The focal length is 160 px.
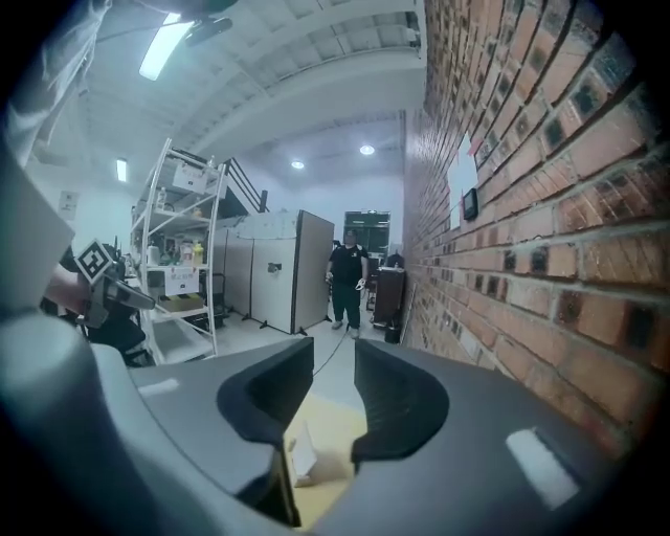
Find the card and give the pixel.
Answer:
[302, 460]

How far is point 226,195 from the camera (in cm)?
360.4

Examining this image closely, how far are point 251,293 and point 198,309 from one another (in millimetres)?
1279

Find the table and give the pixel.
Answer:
[340, 424]

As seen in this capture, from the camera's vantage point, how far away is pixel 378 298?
8.359 feet

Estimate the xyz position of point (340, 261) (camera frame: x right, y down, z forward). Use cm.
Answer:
(9.1, -0.7, 242.7)

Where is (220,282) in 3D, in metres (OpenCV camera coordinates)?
(-2.022, 0.364, 2.421)

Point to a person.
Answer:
(347, 281)

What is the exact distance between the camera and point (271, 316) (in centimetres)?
228.3

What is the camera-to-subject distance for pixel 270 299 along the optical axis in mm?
2282

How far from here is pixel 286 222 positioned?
2.159 m

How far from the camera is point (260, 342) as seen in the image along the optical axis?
1837mm

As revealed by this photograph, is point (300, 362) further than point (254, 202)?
No

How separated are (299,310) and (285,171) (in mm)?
5388

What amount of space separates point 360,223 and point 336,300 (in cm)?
420.0

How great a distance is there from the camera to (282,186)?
534.4 cm

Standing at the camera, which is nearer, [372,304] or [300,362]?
[300,362]

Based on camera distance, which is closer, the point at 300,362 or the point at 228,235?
the point at 300,362

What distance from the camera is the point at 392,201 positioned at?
5.342 meters

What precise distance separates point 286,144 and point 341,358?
21.448ft
